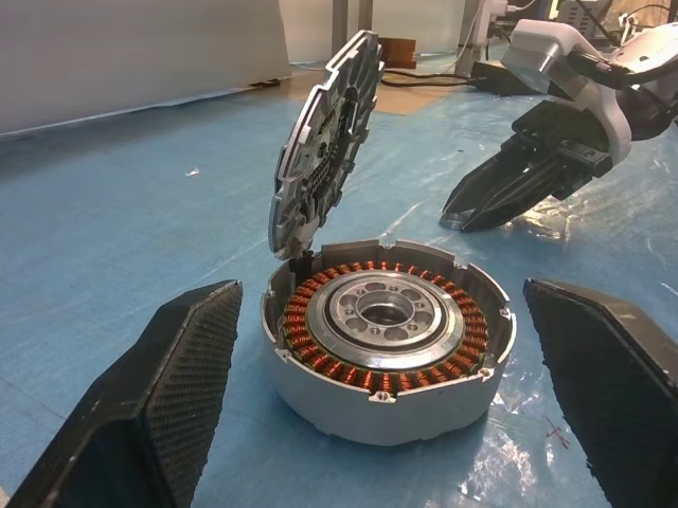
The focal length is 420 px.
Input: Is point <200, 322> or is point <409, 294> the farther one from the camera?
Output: point <409, 294>
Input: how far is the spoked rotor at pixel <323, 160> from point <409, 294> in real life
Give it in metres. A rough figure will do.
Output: 0.06
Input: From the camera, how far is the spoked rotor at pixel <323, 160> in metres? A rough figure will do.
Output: 0.16
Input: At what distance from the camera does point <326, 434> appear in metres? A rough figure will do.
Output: 0.14
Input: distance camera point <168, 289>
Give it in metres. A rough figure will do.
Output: 0.22
